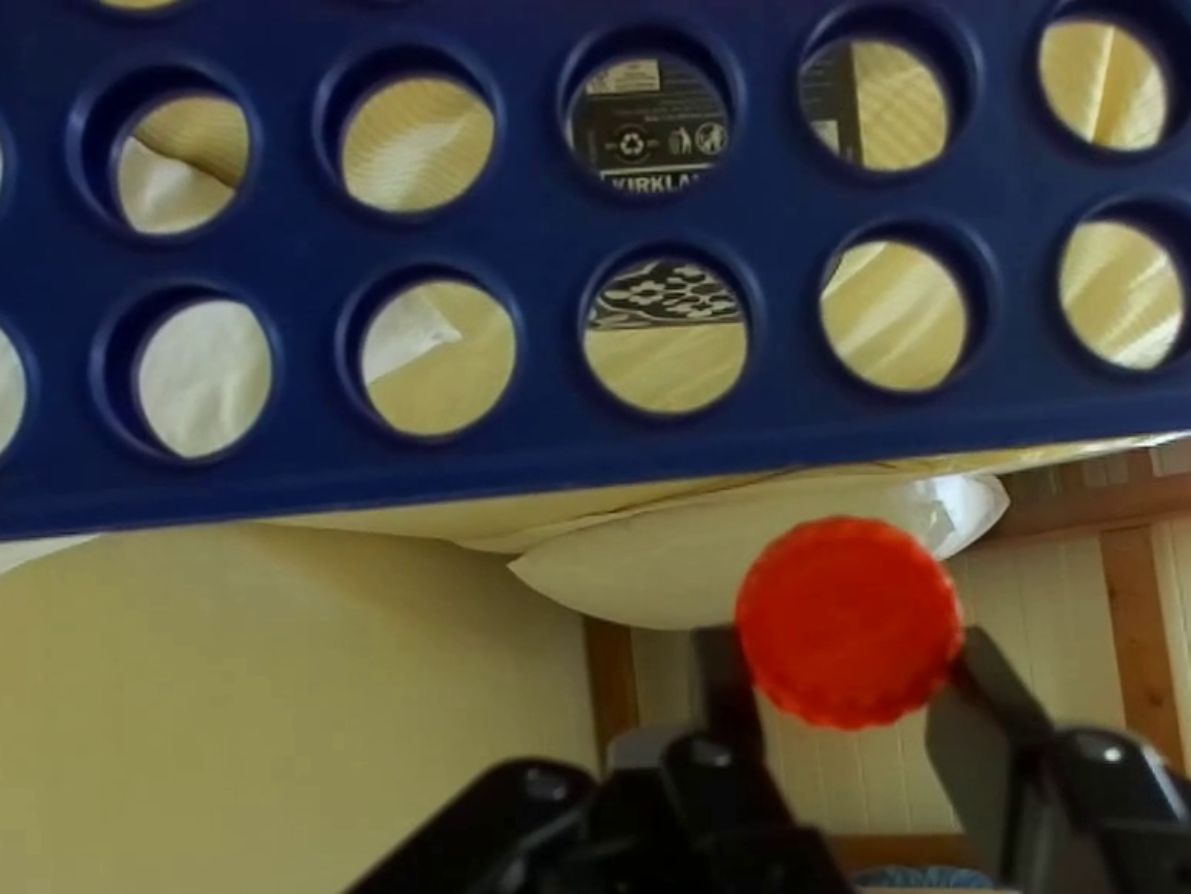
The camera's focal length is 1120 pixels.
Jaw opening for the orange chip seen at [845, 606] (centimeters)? Approximately 3.0 cm.
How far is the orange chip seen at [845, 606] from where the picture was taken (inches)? Approximately 6.1 in.
